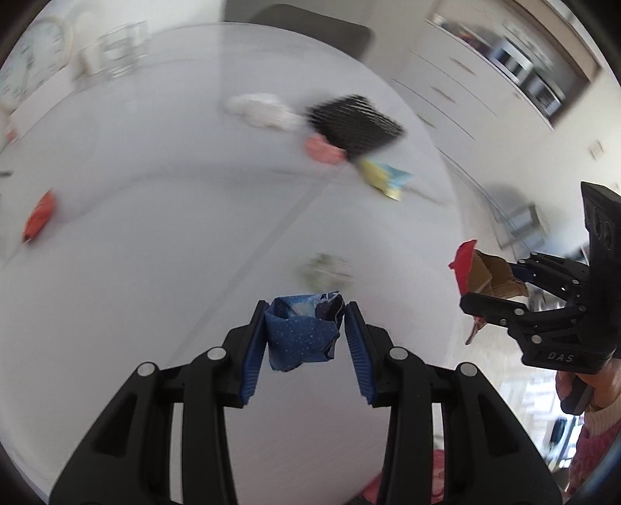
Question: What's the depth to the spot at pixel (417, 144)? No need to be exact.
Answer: Looks like 14 in.

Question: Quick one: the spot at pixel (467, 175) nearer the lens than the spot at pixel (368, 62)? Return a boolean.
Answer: False

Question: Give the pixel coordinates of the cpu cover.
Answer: I can't see the cpu cover here.

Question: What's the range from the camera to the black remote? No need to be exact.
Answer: I don't see the black remote anywhere in the frame.

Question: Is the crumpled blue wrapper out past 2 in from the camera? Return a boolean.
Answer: True

